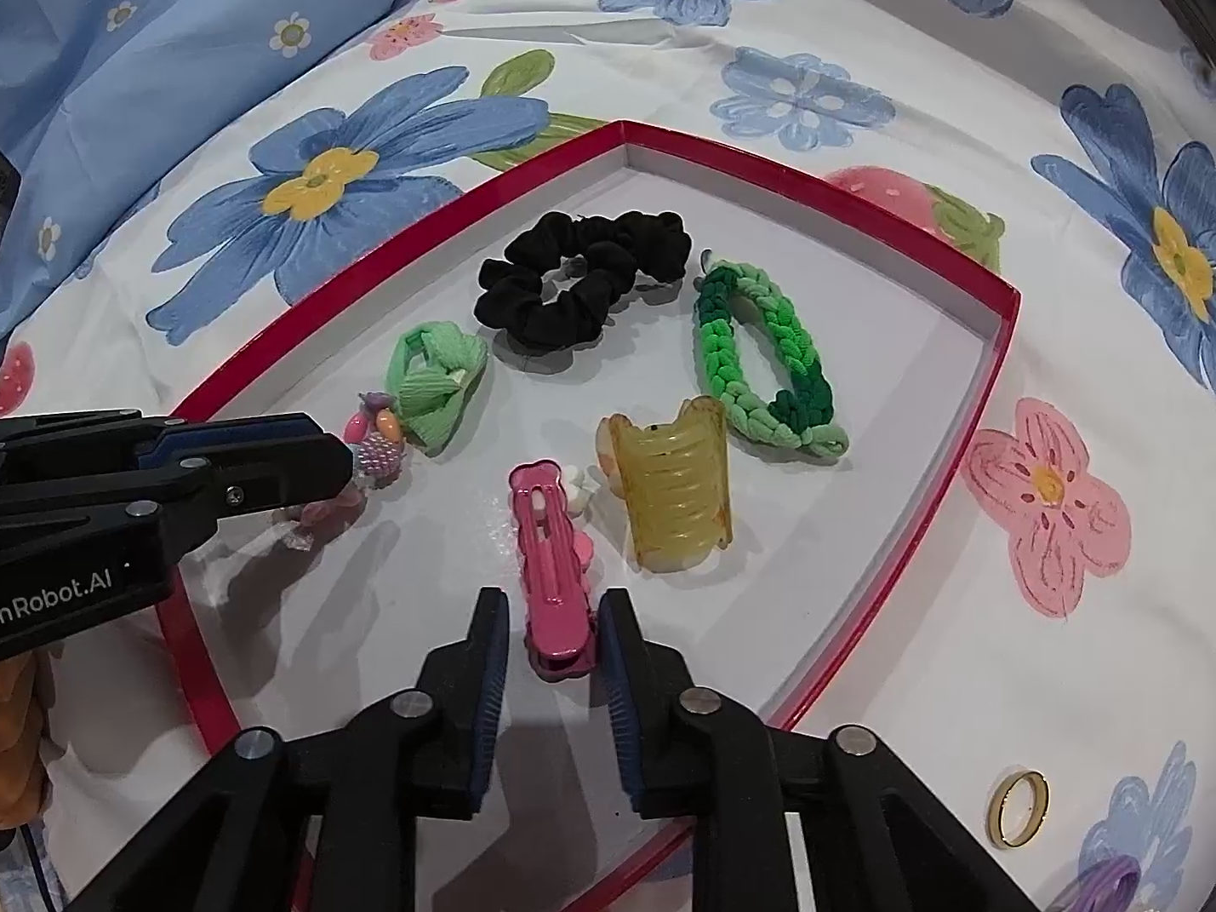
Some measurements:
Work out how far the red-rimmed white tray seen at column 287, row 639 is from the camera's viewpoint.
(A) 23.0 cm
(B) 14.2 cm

(B) 14.2 cm

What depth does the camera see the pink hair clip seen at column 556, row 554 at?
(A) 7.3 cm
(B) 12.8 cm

(B) 12.8 cm

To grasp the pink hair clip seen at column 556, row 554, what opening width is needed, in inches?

0.6 in

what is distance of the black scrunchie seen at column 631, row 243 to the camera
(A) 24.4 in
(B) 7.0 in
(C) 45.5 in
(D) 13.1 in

(B) 7.0 in

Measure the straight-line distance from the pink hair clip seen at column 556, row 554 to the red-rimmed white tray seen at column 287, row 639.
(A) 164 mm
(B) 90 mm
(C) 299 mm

(B) 90 mm

